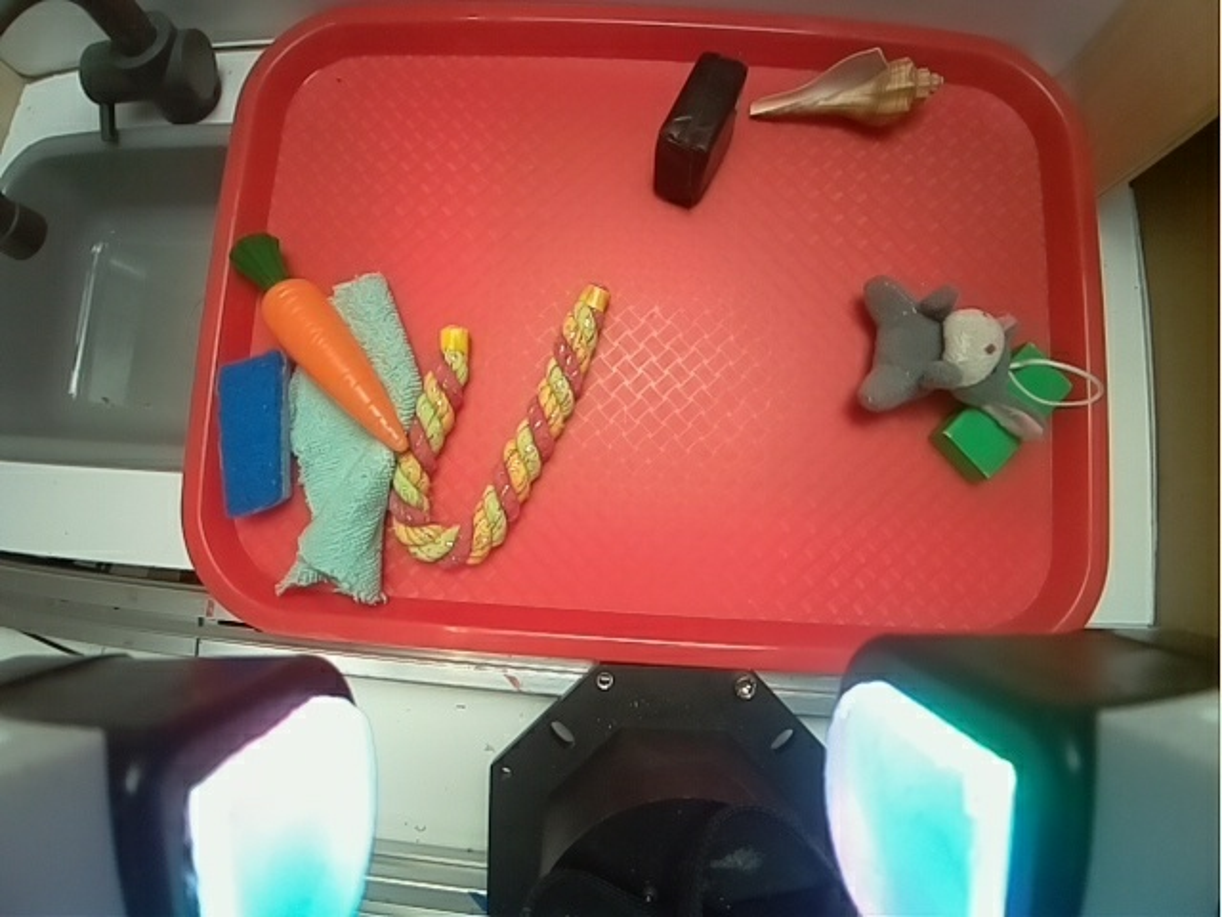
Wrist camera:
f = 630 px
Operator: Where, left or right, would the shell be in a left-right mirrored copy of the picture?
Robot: Left.
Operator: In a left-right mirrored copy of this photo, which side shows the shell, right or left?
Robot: Left.
